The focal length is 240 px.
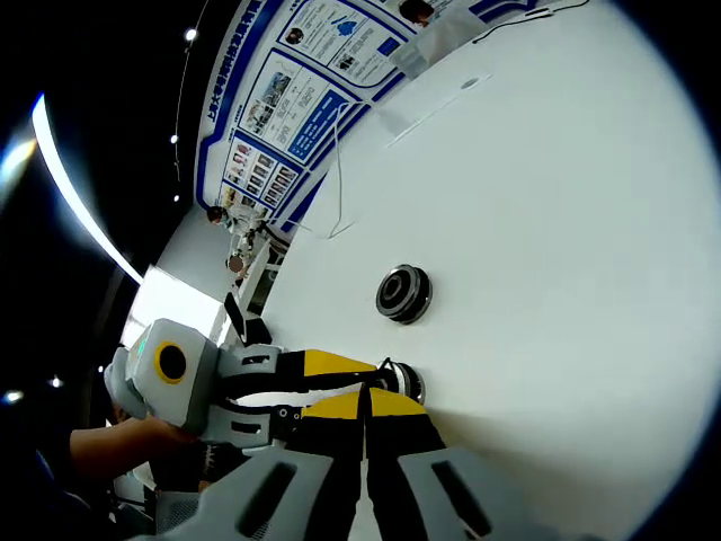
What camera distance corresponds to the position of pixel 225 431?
0.11m

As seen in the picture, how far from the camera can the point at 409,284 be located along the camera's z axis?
16.3cm

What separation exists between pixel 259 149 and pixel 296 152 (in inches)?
20.64

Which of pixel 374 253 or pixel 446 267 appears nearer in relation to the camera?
pixel 446 267

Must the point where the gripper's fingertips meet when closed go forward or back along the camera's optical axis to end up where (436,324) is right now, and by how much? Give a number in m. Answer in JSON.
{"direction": "forward", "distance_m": 0.025}

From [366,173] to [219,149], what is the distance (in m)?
3.21

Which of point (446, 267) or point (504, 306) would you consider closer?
point (504, 306)

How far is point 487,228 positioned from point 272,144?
2.97m

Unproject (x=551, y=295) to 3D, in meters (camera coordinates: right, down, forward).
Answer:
(0.094, 0.008, 0.093)

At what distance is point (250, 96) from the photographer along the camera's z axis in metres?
1.75

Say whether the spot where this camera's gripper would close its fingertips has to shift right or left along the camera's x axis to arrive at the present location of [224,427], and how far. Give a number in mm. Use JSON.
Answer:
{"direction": "left", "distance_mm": 98}

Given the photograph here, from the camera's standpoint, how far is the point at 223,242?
12.473ft

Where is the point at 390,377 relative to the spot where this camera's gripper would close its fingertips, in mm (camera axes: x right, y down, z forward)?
(11, -3, 8)

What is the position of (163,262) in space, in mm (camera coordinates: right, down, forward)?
(-3654, -311, 3171)

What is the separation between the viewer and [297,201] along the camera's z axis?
317.4 centimetres

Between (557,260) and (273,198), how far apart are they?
12.047 feet

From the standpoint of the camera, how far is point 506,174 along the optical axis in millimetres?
152

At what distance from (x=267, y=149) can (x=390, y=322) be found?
119.14 inches

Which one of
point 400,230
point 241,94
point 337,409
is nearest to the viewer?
point 337,409

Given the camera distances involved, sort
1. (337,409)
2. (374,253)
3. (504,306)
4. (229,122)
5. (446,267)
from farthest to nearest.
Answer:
(229,122), (374,253), (446,267), (504,306), (337,409)

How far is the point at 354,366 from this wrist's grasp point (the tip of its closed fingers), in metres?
0.02

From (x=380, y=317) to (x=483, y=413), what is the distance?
123 mm

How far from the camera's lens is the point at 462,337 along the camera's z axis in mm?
129

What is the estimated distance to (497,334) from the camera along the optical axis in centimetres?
11.1

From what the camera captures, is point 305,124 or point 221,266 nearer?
point 305,124

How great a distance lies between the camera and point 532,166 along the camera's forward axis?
13.1cm

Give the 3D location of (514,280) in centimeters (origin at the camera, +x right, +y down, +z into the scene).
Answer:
(8.5, 0.1, 11.6)
